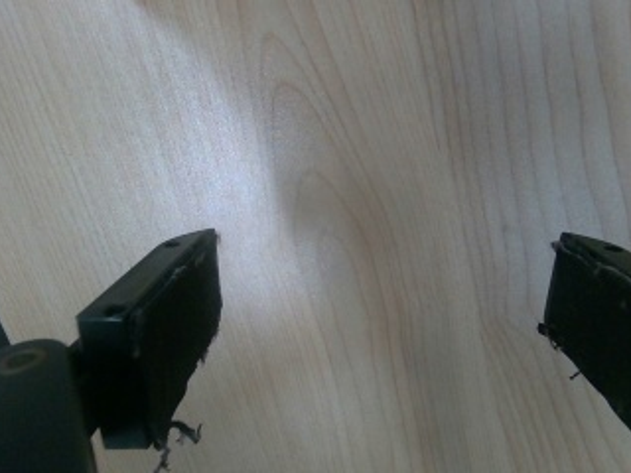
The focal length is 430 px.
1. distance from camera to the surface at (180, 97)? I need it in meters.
0.144 meters
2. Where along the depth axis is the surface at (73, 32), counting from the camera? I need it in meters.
0.142 meters
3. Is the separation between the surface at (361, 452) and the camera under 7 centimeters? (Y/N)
N
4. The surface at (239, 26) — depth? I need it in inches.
5.4 inches
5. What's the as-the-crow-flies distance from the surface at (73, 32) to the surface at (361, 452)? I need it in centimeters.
18.1 centimeters
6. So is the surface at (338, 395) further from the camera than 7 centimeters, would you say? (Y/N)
Y
